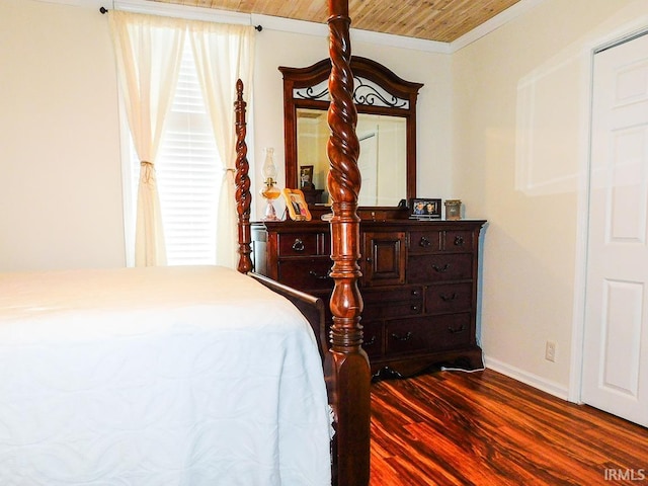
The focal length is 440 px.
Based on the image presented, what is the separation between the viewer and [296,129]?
3.34 metres

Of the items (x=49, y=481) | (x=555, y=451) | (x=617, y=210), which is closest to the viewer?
(x=49, y=481)

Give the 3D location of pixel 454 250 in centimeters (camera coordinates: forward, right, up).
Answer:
(329, 98, -6)

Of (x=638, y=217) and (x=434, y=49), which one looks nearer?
(x=638, y=217)

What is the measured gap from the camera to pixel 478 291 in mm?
3506

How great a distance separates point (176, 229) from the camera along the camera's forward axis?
10.3 ft

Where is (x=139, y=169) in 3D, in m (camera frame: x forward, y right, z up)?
(3.07, -1.30, 0.52)

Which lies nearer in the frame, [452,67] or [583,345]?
[583,345]

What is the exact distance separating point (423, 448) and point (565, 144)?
2014 millimetres

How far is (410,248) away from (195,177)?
1.64 m

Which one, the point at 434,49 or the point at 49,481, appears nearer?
the point at 49,481

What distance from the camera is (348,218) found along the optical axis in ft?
4.33

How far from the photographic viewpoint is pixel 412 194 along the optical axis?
3.68 m

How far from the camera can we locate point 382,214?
141 inches

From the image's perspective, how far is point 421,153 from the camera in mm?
3744

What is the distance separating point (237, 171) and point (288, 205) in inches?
17.2

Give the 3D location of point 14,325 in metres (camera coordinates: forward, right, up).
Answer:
(1.12, -0.79, -0.21)

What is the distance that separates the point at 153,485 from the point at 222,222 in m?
2.21

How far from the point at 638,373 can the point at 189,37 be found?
3.49 m

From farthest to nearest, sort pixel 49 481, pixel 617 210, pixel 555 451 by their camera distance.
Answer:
1. pixel 617 210
2. pixel 555 451
3. pixel 49 481

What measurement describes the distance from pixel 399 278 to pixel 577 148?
1381 millimetres

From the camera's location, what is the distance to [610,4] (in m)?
2.47

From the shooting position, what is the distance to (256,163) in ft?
10.8
